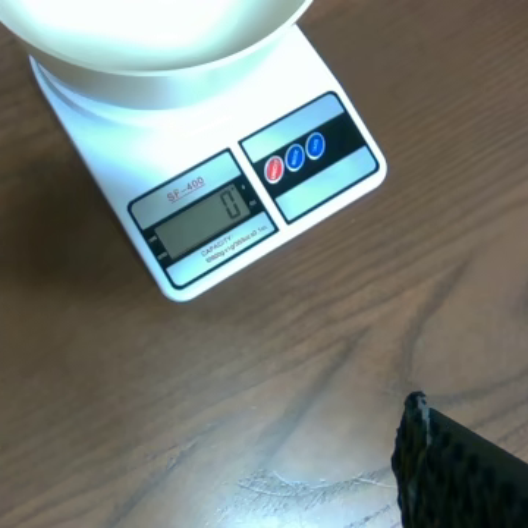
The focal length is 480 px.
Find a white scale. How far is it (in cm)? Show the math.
Pixel: (225, 170)
Opposite edges: (100, 187), (319, 55)
Span in the image = sqrt((319 - 100)**2 + (187 - 55)**2) = 256 px
Actual span ~ 15.1 cm
Distance = focal length * actual span / span in the image = 480 * 15.1 / 256 = 28.3 cm
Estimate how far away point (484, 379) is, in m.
0.27
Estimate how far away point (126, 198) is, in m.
0.26
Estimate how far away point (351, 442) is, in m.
0.26
